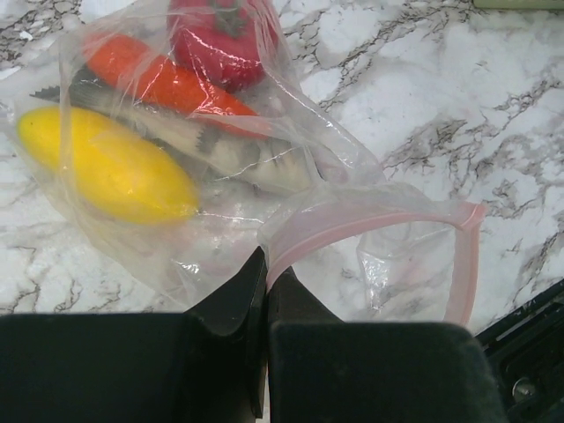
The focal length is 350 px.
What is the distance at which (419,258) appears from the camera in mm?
338

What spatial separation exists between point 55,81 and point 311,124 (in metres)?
0.20

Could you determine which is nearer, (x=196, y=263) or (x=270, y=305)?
(x=270, y=305)

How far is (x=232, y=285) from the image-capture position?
99mm

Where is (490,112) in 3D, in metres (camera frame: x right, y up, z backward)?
(0.220, 0.110, -0.364)

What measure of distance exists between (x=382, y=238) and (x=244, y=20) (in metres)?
0.23

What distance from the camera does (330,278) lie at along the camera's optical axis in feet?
1.03

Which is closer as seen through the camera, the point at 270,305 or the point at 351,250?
the point at 270,305

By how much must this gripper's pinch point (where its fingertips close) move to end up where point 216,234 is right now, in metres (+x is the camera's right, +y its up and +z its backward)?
(-0.049, 0.003, -0.130)

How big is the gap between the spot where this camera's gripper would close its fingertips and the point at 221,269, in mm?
140

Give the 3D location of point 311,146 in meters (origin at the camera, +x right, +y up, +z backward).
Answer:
(0.023, 0.060, -0.299)

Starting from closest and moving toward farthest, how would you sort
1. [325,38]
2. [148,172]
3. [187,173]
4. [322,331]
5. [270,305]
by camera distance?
[322,331] < [270,305] < [148,172] < [187,173] < [325,38]

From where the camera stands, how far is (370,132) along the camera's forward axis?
0.33 meters

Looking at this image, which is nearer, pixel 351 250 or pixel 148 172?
pixel 148 172

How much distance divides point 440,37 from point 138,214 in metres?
0.34

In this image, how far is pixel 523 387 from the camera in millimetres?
361

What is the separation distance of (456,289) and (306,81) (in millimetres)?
253

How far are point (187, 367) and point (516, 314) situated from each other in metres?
0.43

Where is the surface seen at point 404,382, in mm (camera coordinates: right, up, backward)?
(11, -15, -30)

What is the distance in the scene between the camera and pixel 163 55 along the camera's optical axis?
0.26 meters

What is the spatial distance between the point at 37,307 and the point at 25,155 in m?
0.11

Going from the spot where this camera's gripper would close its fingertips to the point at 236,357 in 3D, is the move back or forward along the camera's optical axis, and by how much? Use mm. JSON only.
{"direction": "back", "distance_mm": 98}

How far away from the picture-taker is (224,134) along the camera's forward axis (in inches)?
10.77

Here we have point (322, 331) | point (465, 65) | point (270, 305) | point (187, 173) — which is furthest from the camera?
point (465, 65)

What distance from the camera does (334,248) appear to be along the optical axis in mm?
315

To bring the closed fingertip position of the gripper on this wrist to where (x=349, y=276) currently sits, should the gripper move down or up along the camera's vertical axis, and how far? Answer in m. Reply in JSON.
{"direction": "down", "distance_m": 0.037}

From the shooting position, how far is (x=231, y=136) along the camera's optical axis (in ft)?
0.90
